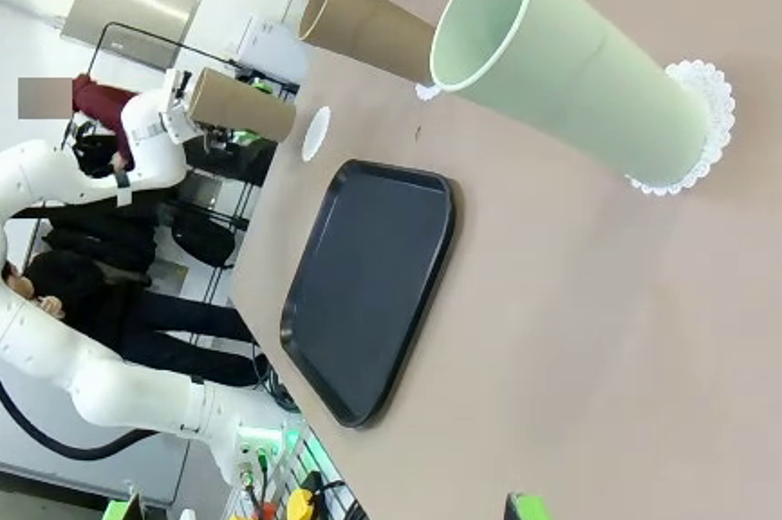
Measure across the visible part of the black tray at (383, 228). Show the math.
True size ≈ 26.3 cm
Opposite edges: (320, 397), (406, 170)
Apparent size = √((406 − 320)² + (397 − 170)²) = 243 px
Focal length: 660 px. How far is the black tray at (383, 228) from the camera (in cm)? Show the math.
Depth = focal length × true size ÷ apparent size = 660 × 26.3 ÷ 243 = 71.4 cm
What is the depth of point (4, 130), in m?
3.891
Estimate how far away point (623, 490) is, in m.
0.334
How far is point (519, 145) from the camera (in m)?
0.517
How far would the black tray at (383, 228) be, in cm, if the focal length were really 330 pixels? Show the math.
Depth = focal length × true size ÷ apparent size = 330 × 26.3 ÷ 243 = 35.7 cm
